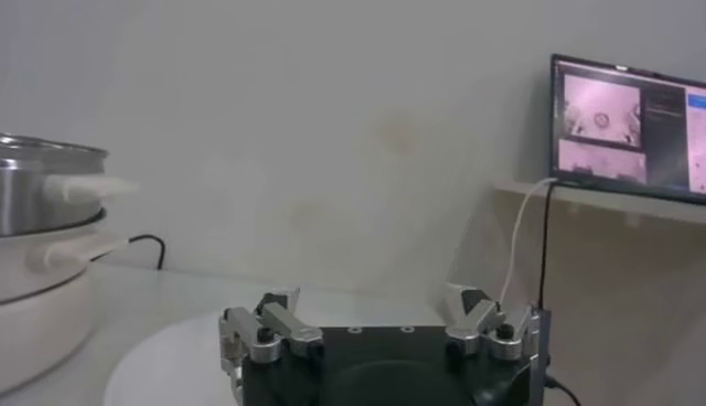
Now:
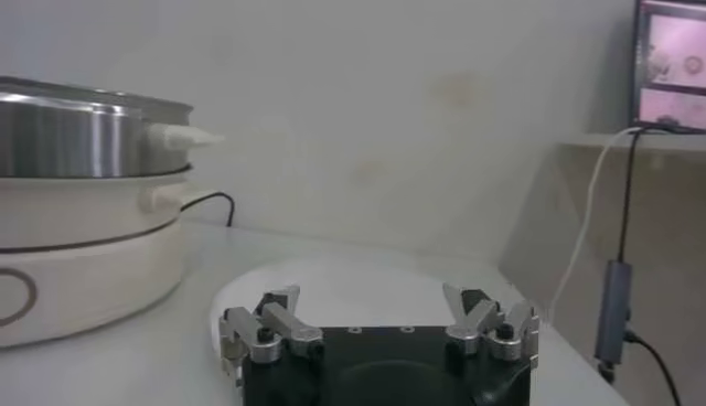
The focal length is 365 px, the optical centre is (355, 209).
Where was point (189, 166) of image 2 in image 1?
[101, 213]
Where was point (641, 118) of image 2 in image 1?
[559, 167]
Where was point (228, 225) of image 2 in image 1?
[158, 268]
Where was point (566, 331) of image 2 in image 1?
hidden
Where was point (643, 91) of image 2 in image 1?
[560, 141]
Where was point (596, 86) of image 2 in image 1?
[522, 134]
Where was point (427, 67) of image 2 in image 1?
[365, 112]
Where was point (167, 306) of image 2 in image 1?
[64, 371]
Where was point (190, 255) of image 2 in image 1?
[107, 304]
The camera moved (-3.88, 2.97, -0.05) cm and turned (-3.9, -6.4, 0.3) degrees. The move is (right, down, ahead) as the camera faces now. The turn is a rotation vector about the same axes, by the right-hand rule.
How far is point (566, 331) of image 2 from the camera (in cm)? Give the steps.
Match in image 1: hidden, so can't triangulate
Depth by eye ≈ 73.6 cm
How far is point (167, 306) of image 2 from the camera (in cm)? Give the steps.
Match in image 1: (64, 371)
Lens distortion: small
With the camera's turn undone = (64, 371) rotated by (3.9, 6.4, -0.3) degrees = (132, 333)
Shift in x = 132 - 167 = -35 px
Pixels from centre = 132 - 355 = -223 px
Depth = (focal length · move right - pixels from centre · move ahead) / shift = (365 · (-3.88) - (-223) · (-0.05)) / (-35) = (-1416.2 - 11.15) / (-35) = -1427.35 / (-35) = 40.8 cm
